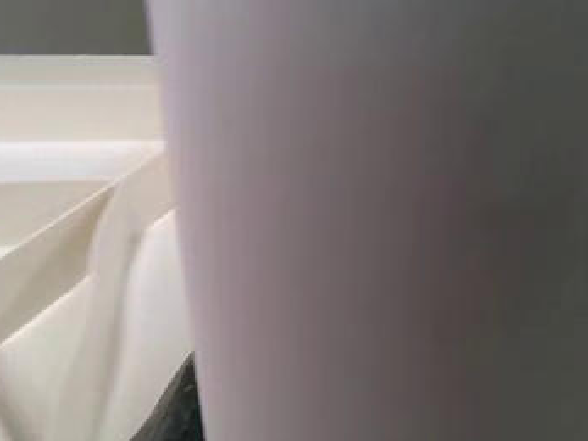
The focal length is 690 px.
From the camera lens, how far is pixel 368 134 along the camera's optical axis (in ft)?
0.150

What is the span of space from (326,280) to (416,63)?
0.017 m

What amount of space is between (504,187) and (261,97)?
1.8cm

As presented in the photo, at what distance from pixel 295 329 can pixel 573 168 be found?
0.024 m

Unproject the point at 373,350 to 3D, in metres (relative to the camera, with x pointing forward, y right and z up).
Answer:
(0.051, 0.006, -0.010)

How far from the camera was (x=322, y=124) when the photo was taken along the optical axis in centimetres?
4.7

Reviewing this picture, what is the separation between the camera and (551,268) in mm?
45

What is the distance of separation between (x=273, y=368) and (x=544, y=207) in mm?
25

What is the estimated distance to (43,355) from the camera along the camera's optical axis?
21.9 centimetres

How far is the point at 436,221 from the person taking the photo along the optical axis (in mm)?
46

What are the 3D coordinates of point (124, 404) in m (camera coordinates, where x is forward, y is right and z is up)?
(0.201, -0.048, -0.053)

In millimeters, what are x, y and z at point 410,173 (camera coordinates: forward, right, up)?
(45, 8, 3)

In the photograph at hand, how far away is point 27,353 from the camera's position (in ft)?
0.721

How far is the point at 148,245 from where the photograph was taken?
27.1cm

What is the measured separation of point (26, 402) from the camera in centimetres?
20.2

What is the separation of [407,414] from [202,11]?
0.111 feet

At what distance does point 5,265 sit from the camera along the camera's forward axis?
0.799 feet
